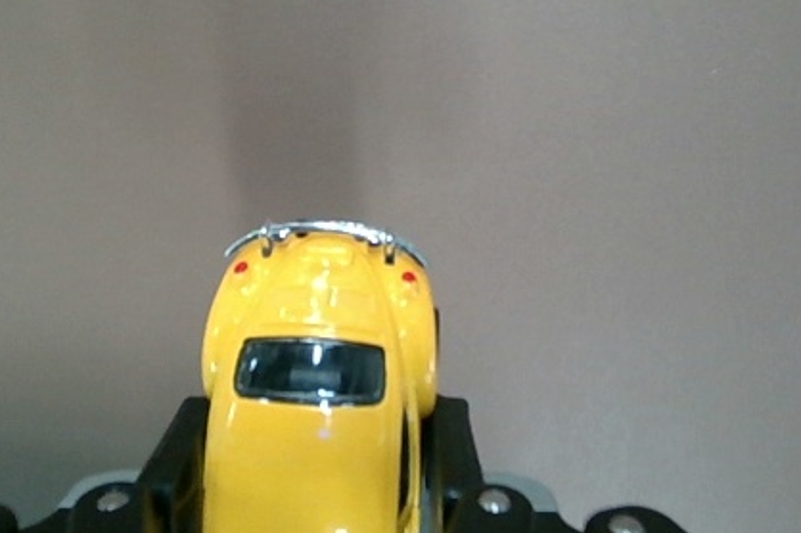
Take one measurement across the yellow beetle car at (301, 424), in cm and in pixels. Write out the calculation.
True span ~ 4.0 cm
Edge pixels: (207, 424), (418, 424)
Span in the image = 418 - 207 = 211 px
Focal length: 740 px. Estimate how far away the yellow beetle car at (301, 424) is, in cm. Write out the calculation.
Depth = focal length * true span / span in the image = 740 * 4.0 / 211 = 14.0 cm
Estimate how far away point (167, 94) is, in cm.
29.4
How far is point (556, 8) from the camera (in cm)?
27.5
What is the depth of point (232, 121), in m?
0.291
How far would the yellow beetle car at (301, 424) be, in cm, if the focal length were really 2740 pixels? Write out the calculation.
Depth = focal length * true span / span in the image = 2740 * 4.0 / 211 = 51.9 cm
